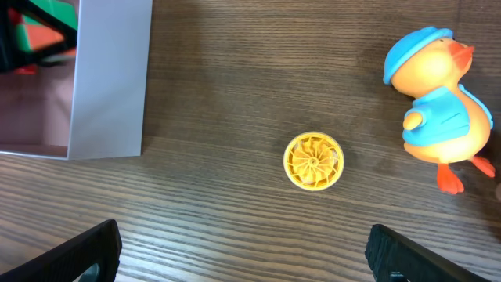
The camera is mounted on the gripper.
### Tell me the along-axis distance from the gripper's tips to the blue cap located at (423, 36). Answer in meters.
0.131

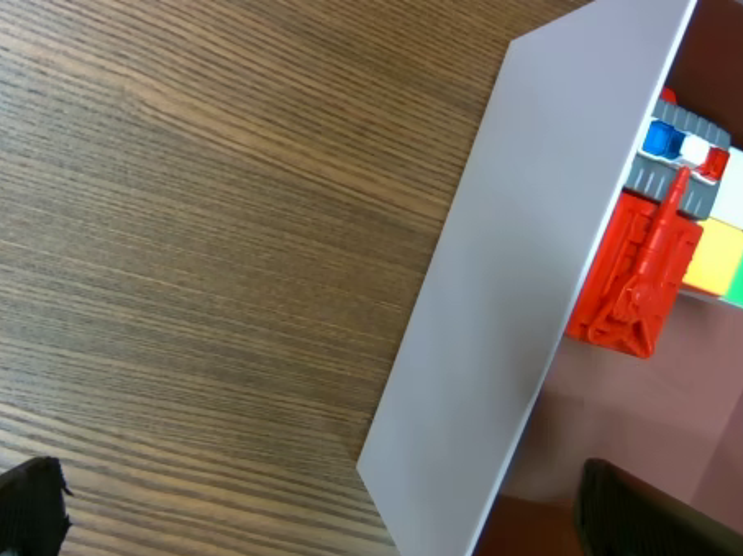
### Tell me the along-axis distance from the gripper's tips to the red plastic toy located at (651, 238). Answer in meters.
0.082

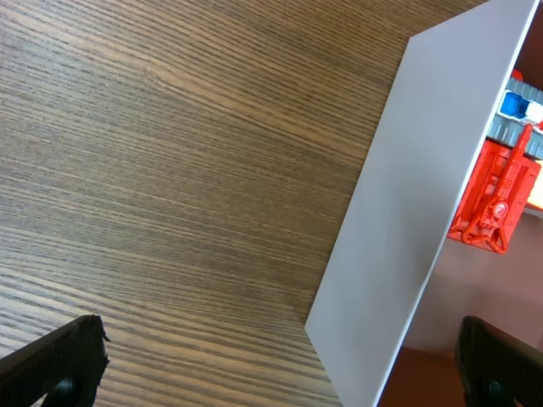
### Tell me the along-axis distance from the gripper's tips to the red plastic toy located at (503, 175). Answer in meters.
0.082

